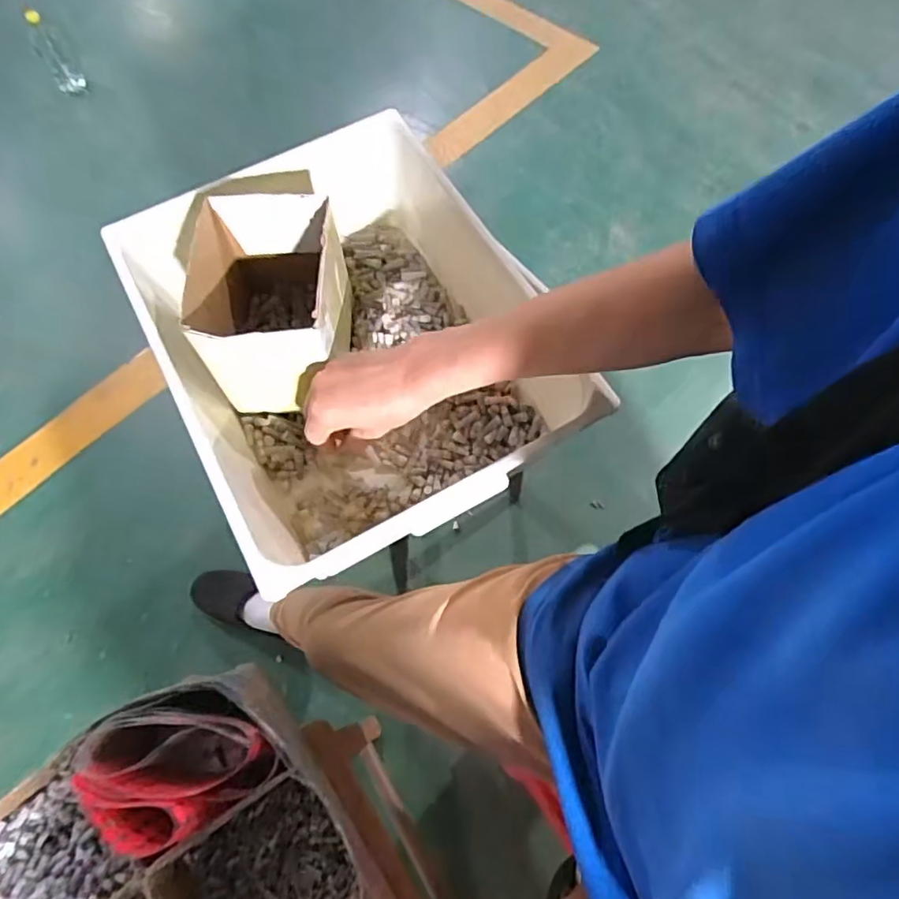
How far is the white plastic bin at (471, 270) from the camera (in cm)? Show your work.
Opposite edges: (290, 149), (456, 521)
Physical size ~ 35.2 cm
Size in pixels = sqrt((456 - 290)**2 + (521 - 149)**2) = 407 px
Focal length ~ 580 px
Distance = focal length * physical size / size in pixels = 580 * 35.2 / 407 = 50.2 cm
